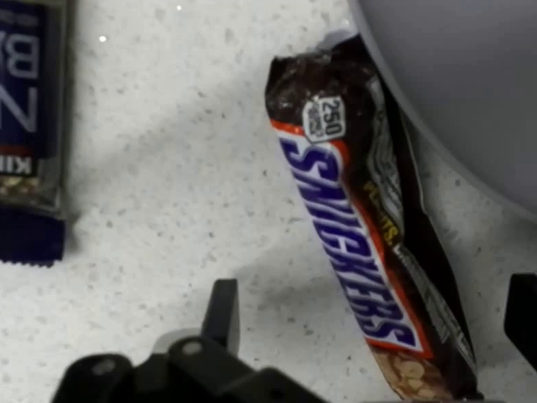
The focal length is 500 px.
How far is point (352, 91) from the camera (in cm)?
12.9
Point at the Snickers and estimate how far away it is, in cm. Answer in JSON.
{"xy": [348, 235], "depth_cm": 14.4}
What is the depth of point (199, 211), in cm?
16.3
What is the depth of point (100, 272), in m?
0.17
